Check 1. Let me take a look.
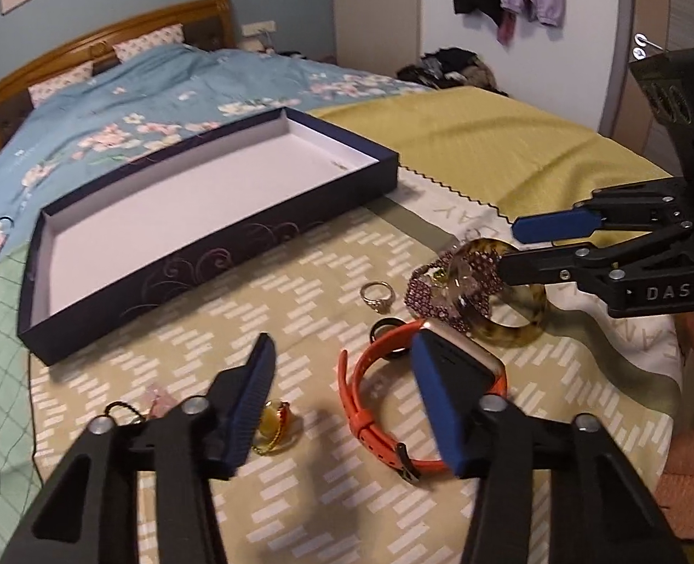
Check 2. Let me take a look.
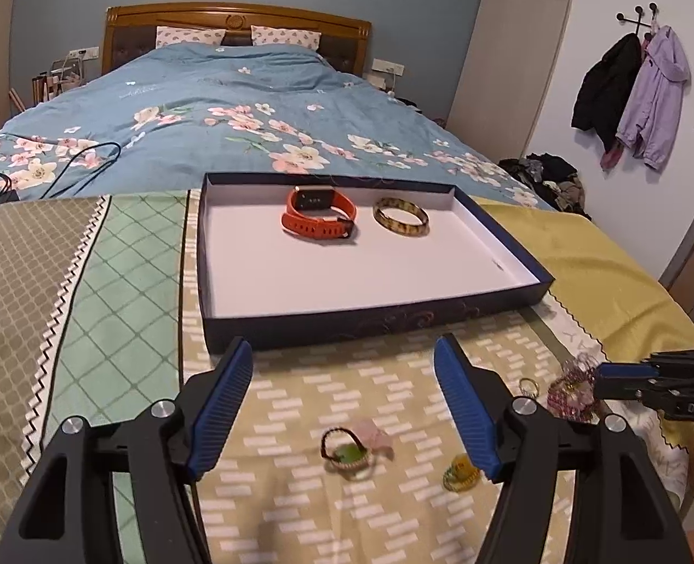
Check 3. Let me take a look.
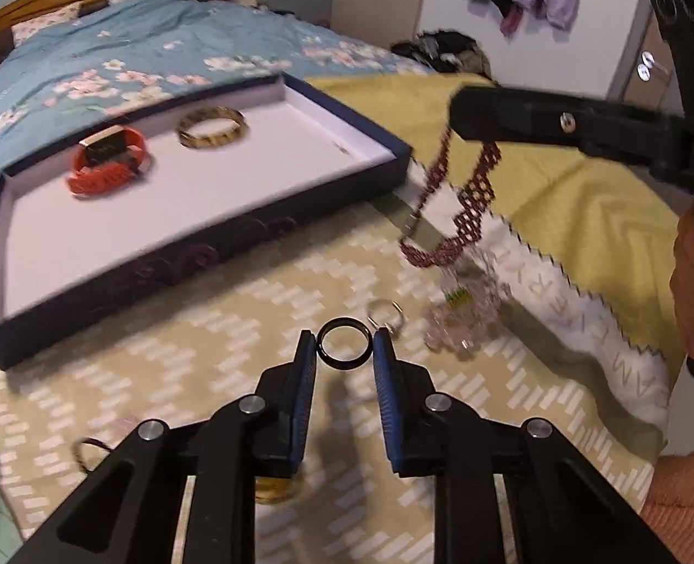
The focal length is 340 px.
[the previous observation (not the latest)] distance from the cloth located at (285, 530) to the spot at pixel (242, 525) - 19 mm
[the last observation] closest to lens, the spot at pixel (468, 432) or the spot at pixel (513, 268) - The spot at pixel (468, 432)
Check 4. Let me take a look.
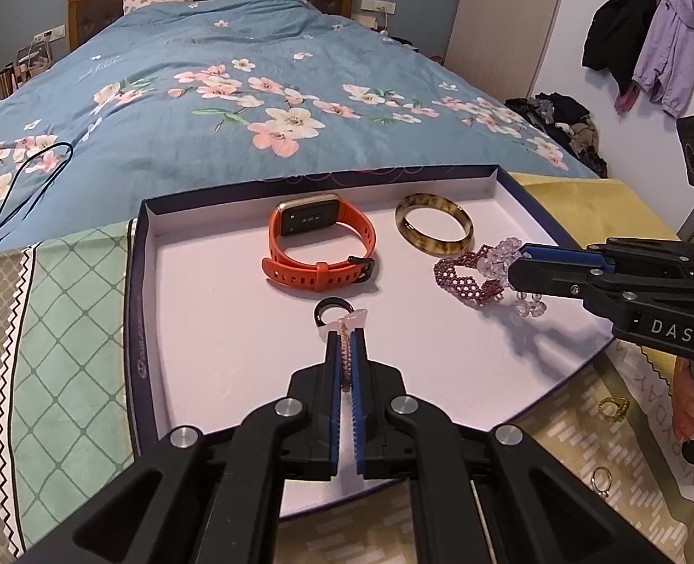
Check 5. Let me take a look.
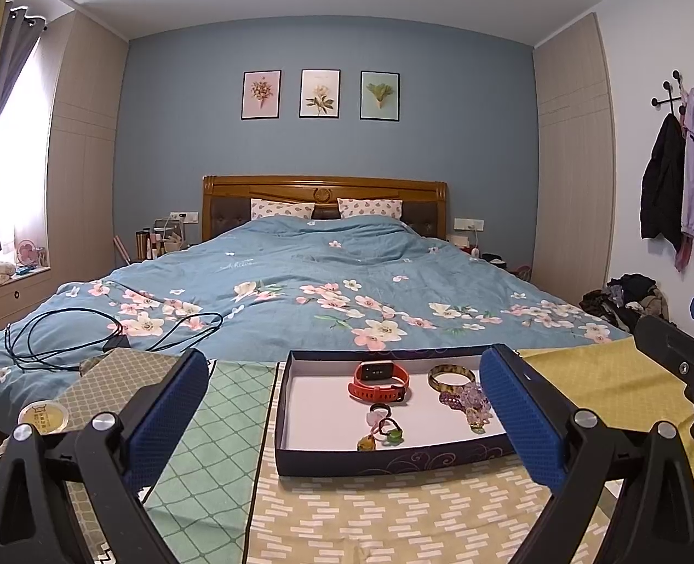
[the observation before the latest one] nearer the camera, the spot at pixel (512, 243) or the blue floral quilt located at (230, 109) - The spot at pixel (512, 243)
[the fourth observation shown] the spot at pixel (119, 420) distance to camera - 127 mm
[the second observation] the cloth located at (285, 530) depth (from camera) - 121 mm
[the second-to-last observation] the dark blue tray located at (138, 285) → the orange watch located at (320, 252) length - 114 mm
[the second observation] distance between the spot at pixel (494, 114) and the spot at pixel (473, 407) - 2511 mm
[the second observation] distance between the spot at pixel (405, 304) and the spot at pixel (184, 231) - 194 mm
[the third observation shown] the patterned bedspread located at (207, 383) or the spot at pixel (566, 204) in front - The patterned bedspread located at (207, 383)
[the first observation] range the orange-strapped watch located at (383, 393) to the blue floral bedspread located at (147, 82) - 1748 mm
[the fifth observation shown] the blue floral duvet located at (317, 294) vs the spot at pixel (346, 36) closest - The blue floral duvet located at (317, 294)
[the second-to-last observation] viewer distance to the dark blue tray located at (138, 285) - 151 mm
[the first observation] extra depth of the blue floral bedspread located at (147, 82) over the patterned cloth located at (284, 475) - 1081 mm
